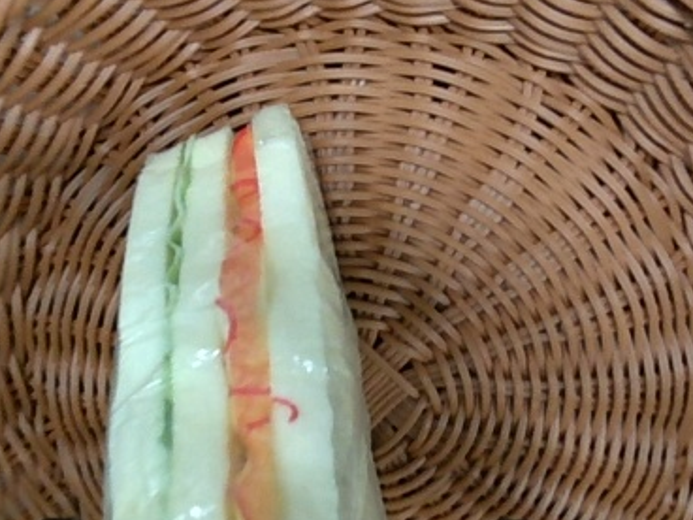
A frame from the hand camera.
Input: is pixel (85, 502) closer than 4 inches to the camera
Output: Nope
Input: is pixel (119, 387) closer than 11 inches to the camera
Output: Yep
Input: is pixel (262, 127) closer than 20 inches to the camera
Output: Yep
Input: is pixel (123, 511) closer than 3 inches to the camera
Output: Nope
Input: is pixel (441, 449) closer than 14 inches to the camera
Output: Yep
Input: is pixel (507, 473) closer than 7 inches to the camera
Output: Nope
